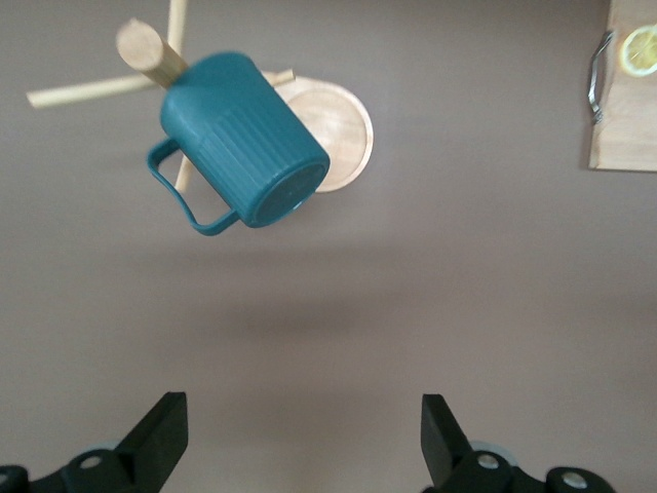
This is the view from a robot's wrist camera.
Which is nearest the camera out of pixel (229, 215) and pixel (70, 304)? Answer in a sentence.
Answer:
In the depth comparison of pixel (229, 215) and pixel (70, 304), the closer one is pixel (229, 215).
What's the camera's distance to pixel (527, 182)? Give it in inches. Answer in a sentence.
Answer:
Pixel (527, 182) is at a depth of 21.8 inches.
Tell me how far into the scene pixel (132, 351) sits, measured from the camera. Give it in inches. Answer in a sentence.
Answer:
The camera is separated from pixel (132, 351) by 21.5 inches.
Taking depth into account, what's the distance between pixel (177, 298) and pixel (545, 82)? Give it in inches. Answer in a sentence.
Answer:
A straight line from pixel (177, 298) to pixel (545, 82) would be 22.7 inches long.
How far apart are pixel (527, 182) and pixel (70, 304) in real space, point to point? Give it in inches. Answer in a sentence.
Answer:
The direct distance between pixel (527, 182) and pixel (70, 304) works out to 25.3 inches.
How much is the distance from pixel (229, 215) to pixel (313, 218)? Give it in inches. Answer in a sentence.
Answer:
distance from pixel (229, 215) to pixel (313, 218) is roughly 10.5 inches
